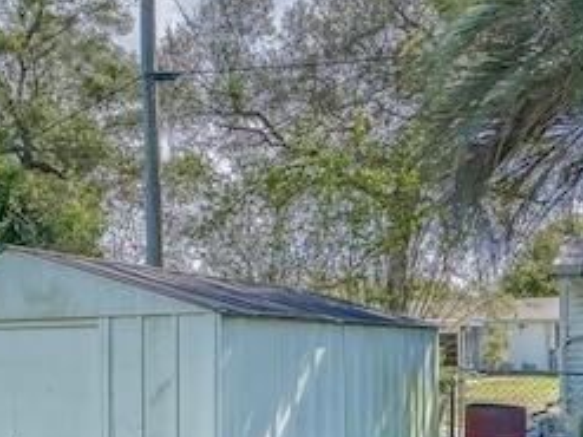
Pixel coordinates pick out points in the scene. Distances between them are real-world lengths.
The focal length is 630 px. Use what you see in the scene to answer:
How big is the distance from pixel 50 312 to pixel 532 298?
2585 cm

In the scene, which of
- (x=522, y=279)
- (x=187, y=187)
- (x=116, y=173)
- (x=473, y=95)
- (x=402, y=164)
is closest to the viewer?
(x=473, y=95)

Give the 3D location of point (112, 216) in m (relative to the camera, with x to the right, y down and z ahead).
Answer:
(-4.41, -0.02, 15.15)

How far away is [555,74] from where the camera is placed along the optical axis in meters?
5.11

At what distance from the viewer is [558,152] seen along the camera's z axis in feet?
19.9

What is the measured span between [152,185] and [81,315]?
3946mm

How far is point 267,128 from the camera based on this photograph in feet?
41.2

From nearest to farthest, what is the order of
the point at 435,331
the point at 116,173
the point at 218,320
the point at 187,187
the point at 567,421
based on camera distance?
the point at 218,320 < the point at 435,331 < the point at 567,421 < the point at 187,187 < the point at 116,173

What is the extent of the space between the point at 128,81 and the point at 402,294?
8.66 m

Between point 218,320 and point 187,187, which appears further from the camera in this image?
point 187,187

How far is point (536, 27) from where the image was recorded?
4.89 m

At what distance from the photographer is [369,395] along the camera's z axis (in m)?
4.75

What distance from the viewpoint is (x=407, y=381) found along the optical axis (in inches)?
220

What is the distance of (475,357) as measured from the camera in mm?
24711

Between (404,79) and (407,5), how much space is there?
1.54m

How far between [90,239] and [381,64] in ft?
21.6

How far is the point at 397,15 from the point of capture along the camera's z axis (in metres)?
12.0

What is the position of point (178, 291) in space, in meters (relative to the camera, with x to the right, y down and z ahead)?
(-0.62, 0.40, 3.33)

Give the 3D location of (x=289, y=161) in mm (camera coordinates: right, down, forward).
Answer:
(-126, -874, 11170)

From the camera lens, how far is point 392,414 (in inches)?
205

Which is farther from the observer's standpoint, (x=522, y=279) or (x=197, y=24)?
(x=522, y=279)

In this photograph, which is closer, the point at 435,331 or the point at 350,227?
the point at 435,331

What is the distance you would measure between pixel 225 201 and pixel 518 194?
6.19 meters
